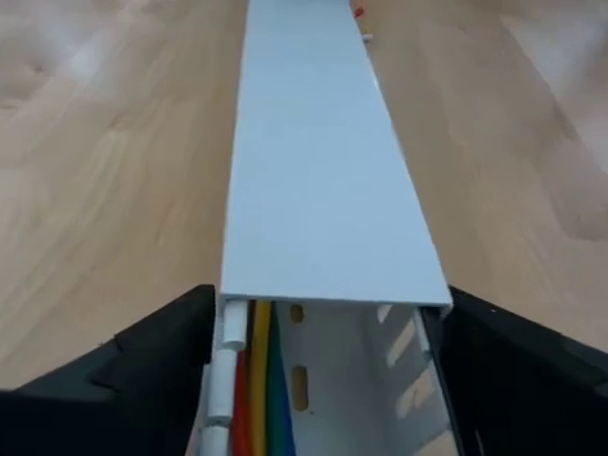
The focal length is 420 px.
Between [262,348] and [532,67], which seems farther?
[532,67]

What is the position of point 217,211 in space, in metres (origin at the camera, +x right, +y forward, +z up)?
(-0.034, 0.164, 0.007)

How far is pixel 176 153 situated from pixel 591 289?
0.181 metres

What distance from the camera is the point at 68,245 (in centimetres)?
14.1

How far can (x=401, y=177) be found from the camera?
11.9 centimetres

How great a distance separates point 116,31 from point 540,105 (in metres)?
0.274

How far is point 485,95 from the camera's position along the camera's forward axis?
27.1cm

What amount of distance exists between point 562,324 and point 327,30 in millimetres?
153

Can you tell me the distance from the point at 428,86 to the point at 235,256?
8.74 inches

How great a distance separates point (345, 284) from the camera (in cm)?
8.9

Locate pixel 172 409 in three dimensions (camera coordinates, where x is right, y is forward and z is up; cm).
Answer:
(-2.5, 7.7, -3.4)

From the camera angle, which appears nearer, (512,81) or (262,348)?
(262,348)

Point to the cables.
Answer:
(257, 380)

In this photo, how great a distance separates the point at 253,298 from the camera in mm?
85

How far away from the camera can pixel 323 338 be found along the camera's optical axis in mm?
132

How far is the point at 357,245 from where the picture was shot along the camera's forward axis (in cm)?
9.8

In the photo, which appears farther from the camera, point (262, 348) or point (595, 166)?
point (595, 166)

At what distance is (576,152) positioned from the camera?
240 mm
